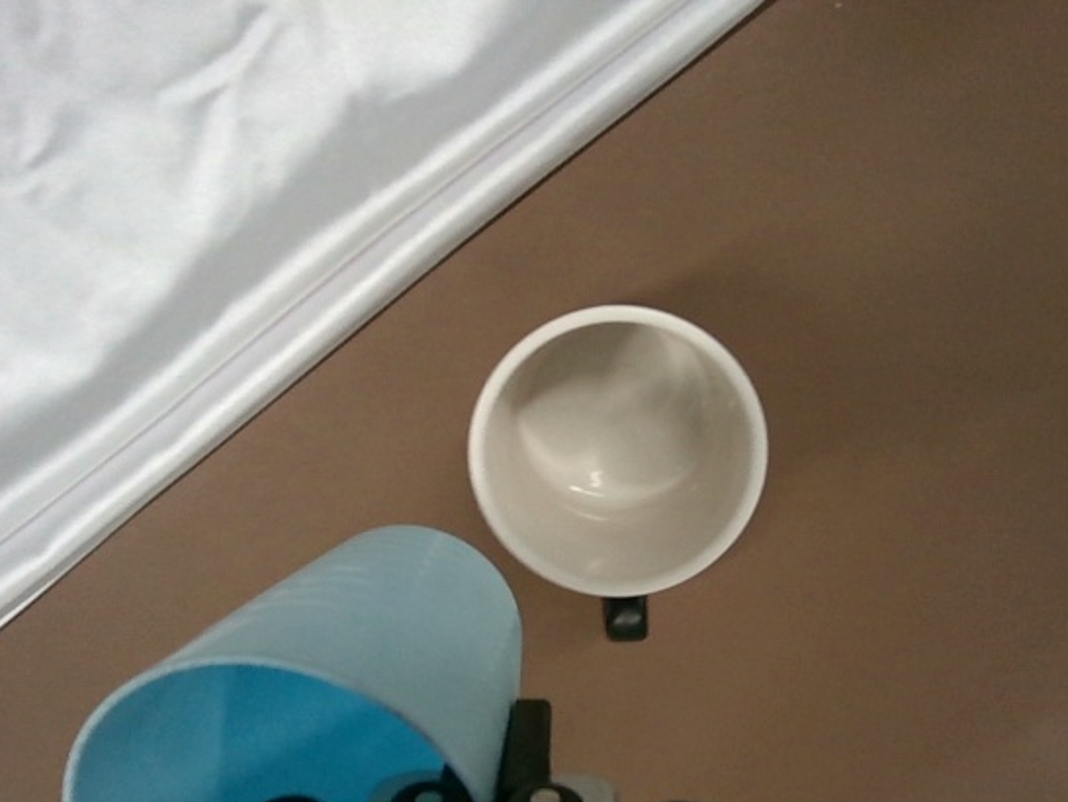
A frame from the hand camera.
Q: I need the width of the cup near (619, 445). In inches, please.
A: Approx. 3.6 inches.
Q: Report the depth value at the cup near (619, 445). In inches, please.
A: Approx. 12.8 inches.
